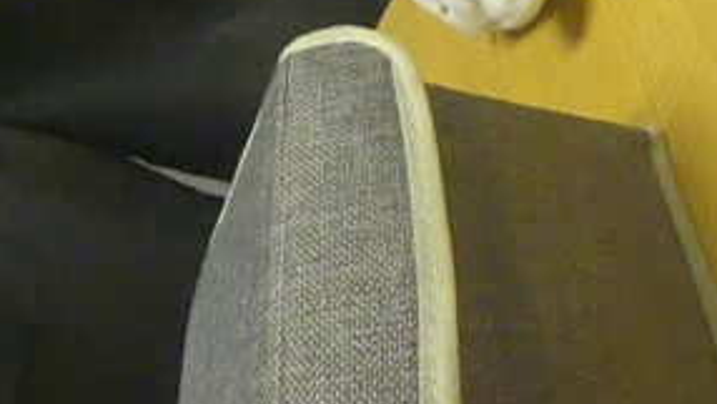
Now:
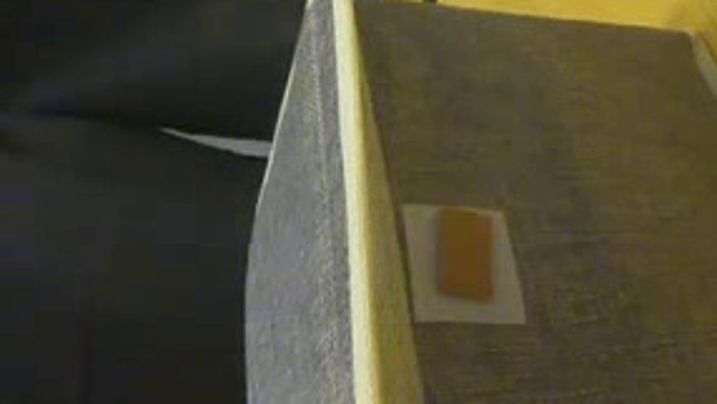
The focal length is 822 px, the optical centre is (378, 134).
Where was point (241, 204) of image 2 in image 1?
[194, 242]
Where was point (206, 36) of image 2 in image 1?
[182, 72]
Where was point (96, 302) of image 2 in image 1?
[37, 316]
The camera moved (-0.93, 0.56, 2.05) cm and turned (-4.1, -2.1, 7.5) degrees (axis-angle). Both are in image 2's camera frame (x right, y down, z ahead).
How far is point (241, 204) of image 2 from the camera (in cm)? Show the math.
Match in image 1: (194, 242)
Lens distortion: too large to triangulate
Estimated depth: about 108.0 cm
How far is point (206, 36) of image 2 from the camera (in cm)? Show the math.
Match in image 1: (182, 72)
Lens distortion: too large to triangulate
Estimated depth: about 104.4 cm
